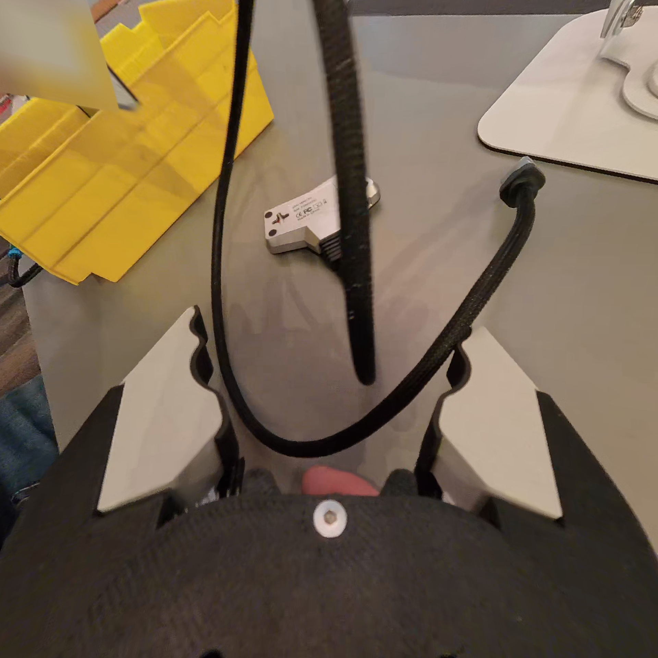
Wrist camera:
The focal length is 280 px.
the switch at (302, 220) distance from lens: 217 mm
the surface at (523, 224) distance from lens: 120 mm
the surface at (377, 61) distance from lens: 317 mm
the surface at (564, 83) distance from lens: 212 mm
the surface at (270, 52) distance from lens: 422 mm
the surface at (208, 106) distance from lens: 272 mm
